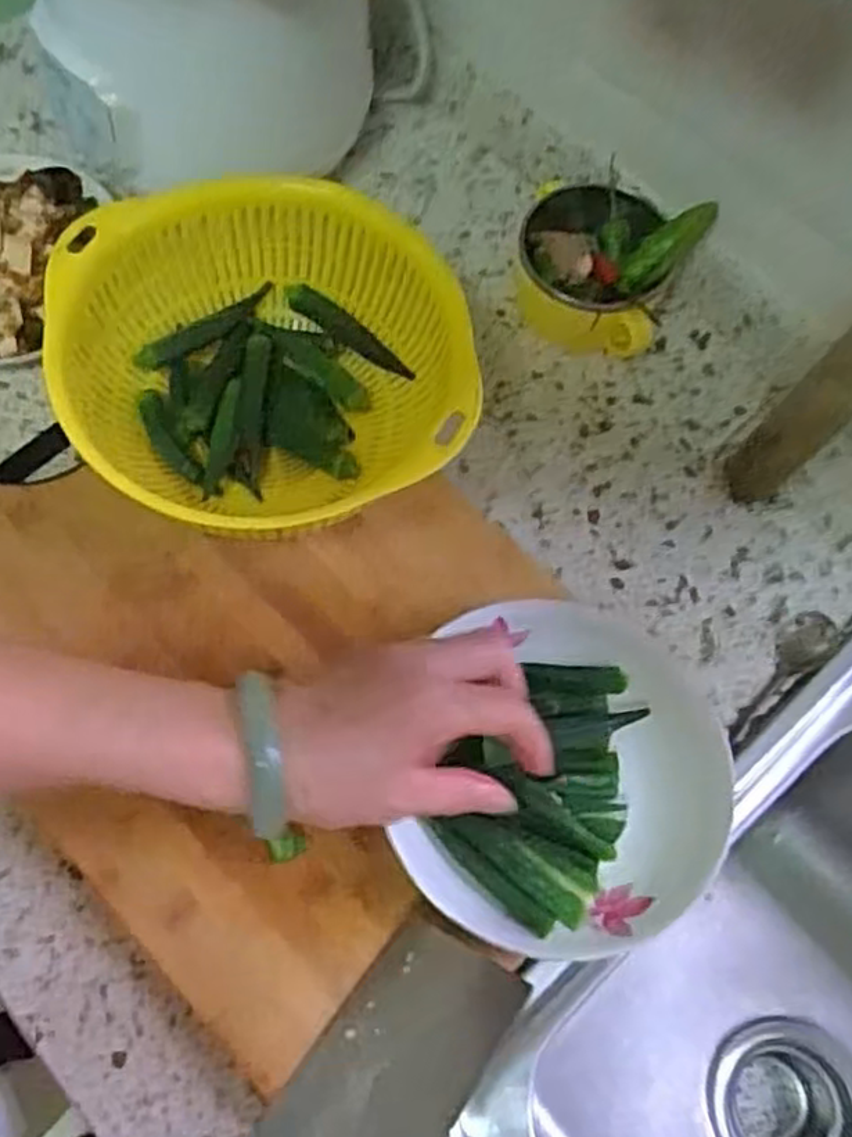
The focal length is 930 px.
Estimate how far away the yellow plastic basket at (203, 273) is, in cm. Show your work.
Opposite edges: (42, 361), (479, 361)
Physical size ≈ 23.8 cm
Size in pixels = 479 − 42 = 437 px
Depth = focal length × physical size ÷ size in pixels = 930 × 23.8 ÷ 437 = 50.6 cm
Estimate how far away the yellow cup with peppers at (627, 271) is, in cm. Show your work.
Opposite edges: (520, 227), (713, 227)
Physical size ≈ 12.1 cm
Size in pixels = 713 − 520 = 193 px
Depth = focal length × physical size ÷ size in pixels = 930 × 12.1 ÷ 193 = 58.3 cm
